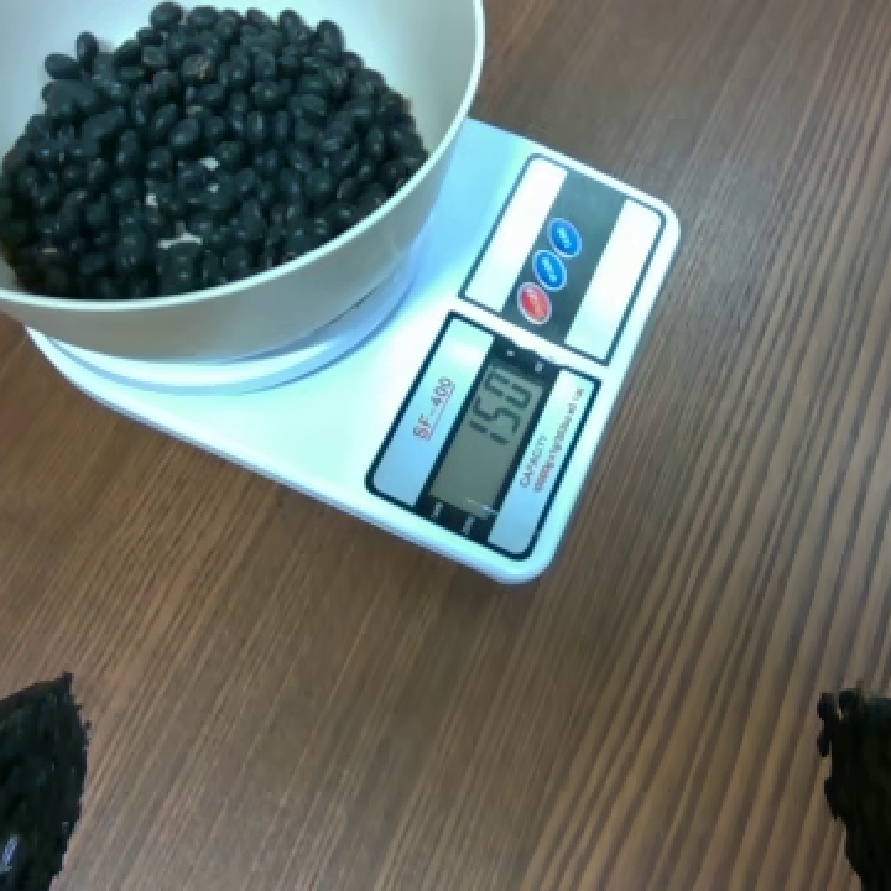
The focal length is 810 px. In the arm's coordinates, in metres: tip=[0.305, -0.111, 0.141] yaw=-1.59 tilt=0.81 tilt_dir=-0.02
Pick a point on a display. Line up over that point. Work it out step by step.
Display: at (508, 397)
Spot straight below the gripper: (471, 738)
Offset right in the image: about 0.011 m
Offset up in the image: about 0.105 m
Image right, in the arm's axes = (cos(yaw), sin(yaw)) = (cos(-1.59), sin(-1.59)) = (-0.019, -1.000)
Image up, in the arm's axes = (-sin(yaw), cos(yaw)) = (1.000, -0.019)
Move = offset right * image right + offset up * image up = 0.011 * (-0.019, -1.000) + 0.105 * (1.000, -0.019) = (0.105, -0.013) m
Goal = tip + move = (0.305, -0.111) + (0.105, -0.013) = (0.410, -0.124) m
Length of the move = sqrt(0.105^2 + (-0.013)^2) = 0.106 m
Already lined up (within 0.02 m)? 0.106 >= 0.02, so no
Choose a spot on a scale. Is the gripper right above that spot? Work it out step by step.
Scale: at (426, 417)
Spot straight below the gripper: (471, 738)
Offset right in the image: about -0.015 m
Offset up in the image: about 0.096 m
Image right, in the arm's axes = (cos(yaw), sin(yaw)) = (cos(-1.59), sin(-1.59)) = (-0.019, -1.000)
Image up, in the arm's axes = (-sin(yaw), cos(yaw)) = (1.000, -0.019)
Move = offset right * image right + offset up * image up = -0.015 * (-0.019, -1.000) + 0.096 * (1.000, -0.019) = (0.096, 0.013) m
Goal = tip + move = (0.305, -0.111) + (0.096, 0.013) = (0.401, -0.098) m
Length of the move = sqrt(0.096^2 + 0.013^2) = 0.097 m
Lined up (within 0.02 m)? 0.097 >= 0.02, so no
